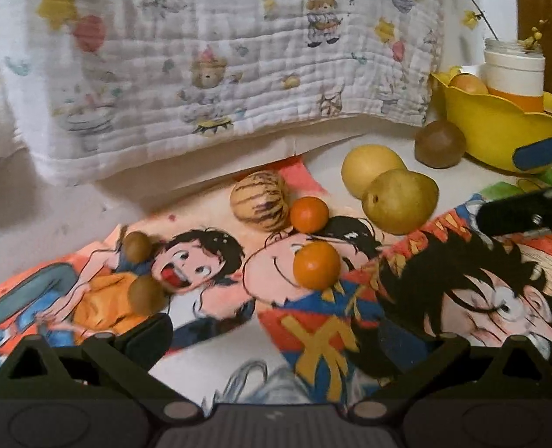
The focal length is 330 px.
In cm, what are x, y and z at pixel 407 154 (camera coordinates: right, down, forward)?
(16.6, -8.9, 38.2)

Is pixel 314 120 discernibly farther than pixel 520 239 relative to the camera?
Yes

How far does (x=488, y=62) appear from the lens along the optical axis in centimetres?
29.6

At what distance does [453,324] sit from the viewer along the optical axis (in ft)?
0.594

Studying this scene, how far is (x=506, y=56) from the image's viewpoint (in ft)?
0.857

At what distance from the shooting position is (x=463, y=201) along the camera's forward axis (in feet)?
0.965

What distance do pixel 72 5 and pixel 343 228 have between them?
0.906ft

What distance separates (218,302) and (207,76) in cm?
17.7

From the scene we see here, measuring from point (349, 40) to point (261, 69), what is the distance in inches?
3.97

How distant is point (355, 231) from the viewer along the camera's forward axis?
0.903ft

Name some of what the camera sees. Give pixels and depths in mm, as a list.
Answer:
- cartoon-print mat (469, 293): 197 mm
- striped melon (258, 201): 260 mm
- brown round fruit (441, 144): 337 mm
- printed cloth (207, 45): 225 mm

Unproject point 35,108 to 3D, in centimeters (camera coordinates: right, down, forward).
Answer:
(-15.1, -7.5, 15.2)

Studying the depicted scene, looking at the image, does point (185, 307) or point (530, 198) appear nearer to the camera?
point (530, 198)

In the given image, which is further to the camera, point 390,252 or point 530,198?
point 390,252

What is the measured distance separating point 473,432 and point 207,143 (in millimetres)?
256

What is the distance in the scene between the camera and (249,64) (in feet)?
0.823

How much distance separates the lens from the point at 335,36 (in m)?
0.273

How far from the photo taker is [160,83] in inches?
8.43
